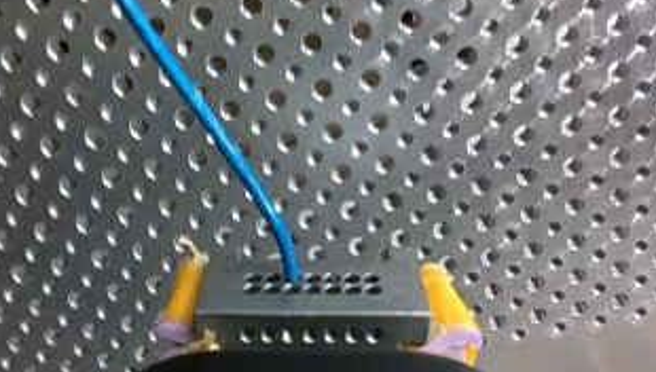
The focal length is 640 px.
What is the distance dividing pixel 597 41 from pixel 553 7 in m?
0.024

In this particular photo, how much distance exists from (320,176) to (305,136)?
0.021 m

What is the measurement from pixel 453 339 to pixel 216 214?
0.603 feet

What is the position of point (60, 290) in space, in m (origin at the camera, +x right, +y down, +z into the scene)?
(-0.131, 0.051, 0.308)

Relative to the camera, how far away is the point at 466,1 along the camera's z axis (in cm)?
25.5

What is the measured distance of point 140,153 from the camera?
27.6 centimetres

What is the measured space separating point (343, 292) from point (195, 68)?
166 mm

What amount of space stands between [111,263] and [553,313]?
220 millimetres

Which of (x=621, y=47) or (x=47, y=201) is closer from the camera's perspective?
(x=621, y=47)

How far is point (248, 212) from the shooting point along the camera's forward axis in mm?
292

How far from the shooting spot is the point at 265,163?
0.934ft

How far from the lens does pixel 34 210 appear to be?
11.30 inches

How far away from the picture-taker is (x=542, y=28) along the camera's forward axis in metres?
0.260

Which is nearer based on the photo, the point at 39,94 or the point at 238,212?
the point at 39,94

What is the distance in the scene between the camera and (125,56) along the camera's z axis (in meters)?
0.257

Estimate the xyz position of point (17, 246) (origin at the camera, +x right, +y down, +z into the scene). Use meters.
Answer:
(-0.146, 0.028, 0.295)

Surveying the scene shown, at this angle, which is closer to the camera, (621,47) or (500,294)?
(621,47)

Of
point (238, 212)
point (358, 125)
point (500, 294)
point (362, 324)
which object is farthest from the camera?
point (500, 294)

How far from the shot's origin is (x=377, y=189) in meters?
0.289

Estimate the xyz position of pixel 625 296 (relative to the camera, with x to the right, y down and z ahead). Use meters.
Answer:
(0.148, 0.055, 0.324)

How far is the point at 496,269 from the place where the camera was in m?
0.312

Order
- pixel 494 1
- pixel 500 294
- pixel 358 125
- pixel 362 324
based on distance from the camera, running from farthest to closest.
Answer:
pixel 500 294 > pixel 358 125 > pixel 494 1 > pixel 362 324

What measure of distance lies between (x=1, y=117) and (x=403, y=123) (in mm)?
171
